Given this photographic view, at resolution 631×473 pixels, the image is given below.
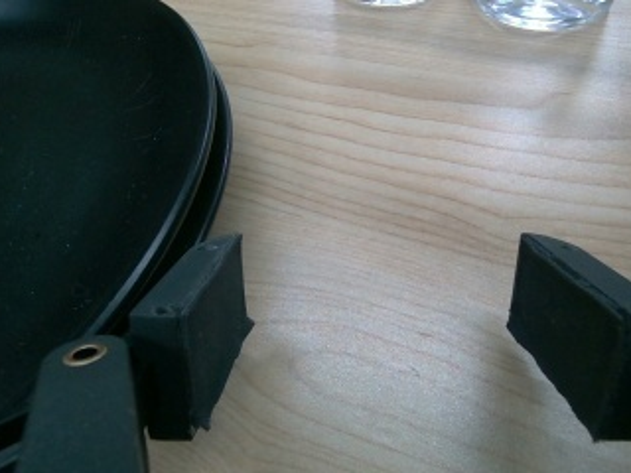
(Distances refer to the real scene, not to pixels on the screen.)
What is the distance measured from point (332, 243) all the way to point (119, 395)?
8.5cm

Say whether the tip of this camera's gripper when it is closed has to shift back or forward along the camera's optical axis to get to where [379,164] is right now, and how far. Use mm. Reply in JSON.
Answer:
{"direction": "forward", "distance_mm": 36}

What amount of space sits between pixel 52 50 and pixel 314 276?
0.464 feet

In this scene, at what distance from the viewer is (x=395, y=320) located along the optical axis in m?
0.115

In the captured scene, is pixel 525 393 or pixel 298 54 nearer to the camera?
pixel 525 393

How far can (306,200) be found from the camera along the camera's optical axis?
0.471 ft

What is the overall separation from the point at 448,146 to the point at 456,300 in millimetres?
60

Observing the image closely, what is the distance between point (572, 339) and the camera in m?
0.072

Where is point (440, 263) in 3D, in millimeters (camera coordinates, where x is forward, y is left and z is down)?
(123, -37, 8)

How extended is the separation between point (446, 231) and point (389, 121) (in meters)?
0.054

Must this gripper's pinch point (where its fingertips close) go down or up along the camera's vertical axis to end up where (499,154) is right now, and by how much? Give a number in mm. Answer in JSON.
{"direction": "up", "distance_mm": 35}

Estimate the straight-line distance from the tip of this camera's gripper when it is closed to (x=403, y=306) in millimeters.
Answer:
16

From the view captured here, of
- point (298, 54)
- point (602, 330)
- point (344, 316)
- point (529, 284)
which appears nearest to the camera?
point (602, 330)

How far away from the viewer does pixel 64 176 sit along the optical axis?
0.138 meters

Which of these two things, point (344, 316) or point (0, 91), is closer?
point (344, 316)

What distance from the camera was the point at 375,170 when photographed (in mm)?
147

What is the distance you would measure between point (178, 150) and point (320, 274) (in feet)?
0.171

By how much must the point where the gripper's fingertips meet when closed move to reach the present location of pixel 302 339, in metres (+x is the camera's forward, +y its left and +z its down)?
(0.004, 0.020, 0.021)

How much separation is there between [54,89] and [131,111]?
4.3 cm

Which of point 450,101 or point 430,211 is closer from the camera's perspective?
point 430,211

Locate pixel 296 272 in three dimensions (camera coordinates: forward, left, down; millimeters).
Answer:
(128, 5, 11)

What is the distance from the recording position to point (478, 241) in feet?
0.411

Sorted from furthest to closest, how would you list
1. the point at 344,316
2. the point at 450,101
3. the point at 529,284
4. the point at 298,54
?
the point at 298,54, the point at 450,101, the point at 344,316, the point at 529,284

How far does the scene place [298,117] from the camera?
168mm

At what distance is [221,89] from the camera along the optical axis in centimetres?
13.2

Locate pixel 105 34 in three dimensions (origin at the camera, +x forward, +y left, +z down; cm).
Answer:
(16.5, 7.8, -7.6)

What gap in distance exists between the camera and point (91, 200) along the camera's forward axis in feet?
0.423
